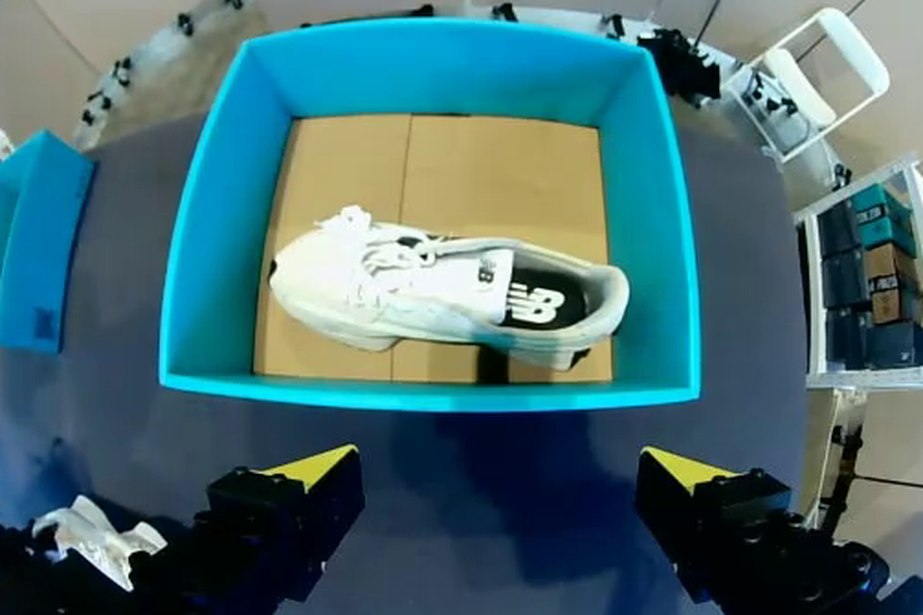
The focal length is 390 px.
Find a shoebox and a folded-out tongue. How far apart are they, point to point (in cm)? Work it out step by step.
Shoebox: pixel (399, 78), depth ≈ 31.5 cm
Folded-out tongue: pixel (472, 283), depth ≈ 25.7 cm
Gap in the image plane ≈ 22.3 cm
Depth gap = 31.5 − 25.7 = 5.8 cm
Distance = √(gap in the image plane² + depth gap²) = √(22.3² + 5.8²) = 23.0 cm
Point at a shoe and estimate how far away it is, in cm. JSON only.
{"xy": [367, 283], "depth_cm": 26.4}
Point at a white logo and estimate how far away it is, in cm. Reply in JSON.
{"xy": [538, 303], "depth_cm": 32.1}
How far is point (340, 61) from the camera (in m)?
0.28
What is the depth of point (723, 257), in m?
0.41
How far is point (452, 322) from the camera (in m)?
0.26
